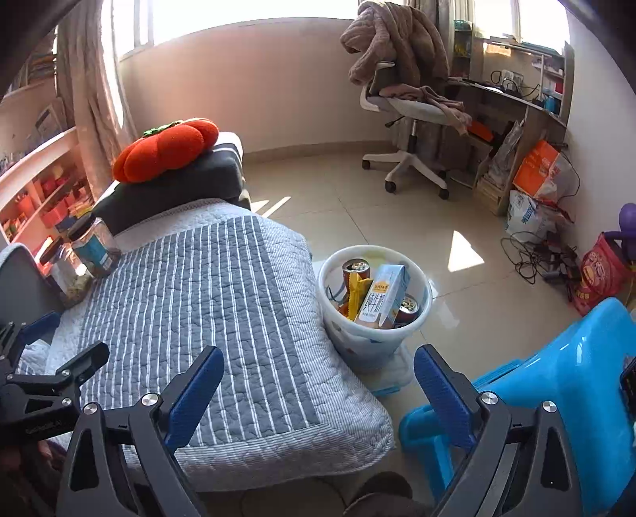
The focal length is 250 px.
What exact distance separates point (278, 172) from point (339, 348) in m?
1.295

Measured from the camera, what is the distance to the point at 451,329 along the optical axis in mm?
665

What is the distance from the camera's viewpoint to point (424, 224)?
1.024m

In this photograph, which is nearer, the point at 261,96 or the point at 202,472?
the point at 202,472

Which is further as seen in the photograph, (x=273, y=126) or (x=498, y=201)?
(x=273, y=126)

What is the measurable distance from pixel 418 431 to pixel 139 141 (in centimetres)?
105.4

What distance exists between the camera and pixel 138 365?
12.42 inches

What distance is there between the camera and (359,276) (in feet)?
1.295

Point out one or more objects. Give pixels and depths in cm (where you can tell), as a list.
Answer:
- white bin (374, 318): 35.1 cm
- milk carton (384, 296): 36.4 cm
- blue stool (557, 382)
- office chair (406, 119)
- yellow wrapper (356, 292): 38.1 cm

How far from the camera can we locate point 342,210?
42.79 inches

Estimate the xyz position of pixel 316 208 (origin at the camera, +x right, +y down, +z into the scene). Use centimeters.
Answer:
(-1.3, -33.1, 110.8)

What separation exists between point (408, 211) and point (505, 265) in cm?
52.7

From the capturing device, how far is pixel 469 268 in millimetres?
837

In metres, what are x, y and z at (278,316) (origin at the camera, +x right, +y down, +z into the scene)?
(-0.067, 0.060, 0.390)

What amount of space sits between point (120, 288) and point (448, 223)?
1273 mm

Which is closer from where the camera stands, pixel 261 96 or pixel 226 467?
pixel 226 467

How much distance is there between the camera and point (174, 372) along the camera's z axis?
1.027ft

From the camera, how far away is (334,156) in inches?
62.60
